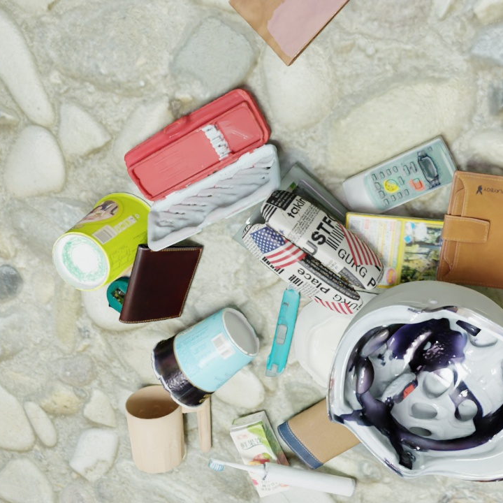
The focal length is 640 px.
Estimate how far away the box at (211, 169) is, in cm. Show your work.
Edges: (140, 193), (270, 129)
True size across the line of sight ~ 18.2 cm
Size in pixels = sqrt((270 - 140)**2 + (193 - 129)**2) = 145 px
Distance = focal length * true size / size in pixels = 640 * 18.2 / 145 = 80.3 cm
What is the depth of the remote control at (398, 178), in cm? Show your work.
Edges: (347, 203), (451, 155)
True size across the line of sight ~ 13.8 cm
Size in pixels = sqrt((451 - 347)**2 + (203 - 155)**2) = 115 px
Distance = focal length * true size / size in pixels = 640 * 13.8 / 115 = 76.8 cm
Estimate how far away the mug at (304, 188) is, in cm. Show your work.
Edges: (305, 167), (238, 244)
True size across the line of sight ~ 12.7 cm
Size in pixels = sqrt((305 - 238)**2 + (244 - 167)**2) = 102 px
Distance = focal length * true size / size in pixels = 640 * 12.7 / 102 = 79.7 cm
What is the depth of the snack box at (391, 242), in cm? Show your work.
Edges: (345, 225), (443, 225)
True size across the line of sight ~ 11.8 cm
Size in pixels = 443 - 345 = 98 px
Distance = focal length * true size / size in pixels = 640 * 11.8 / 98 = 77.1 cm
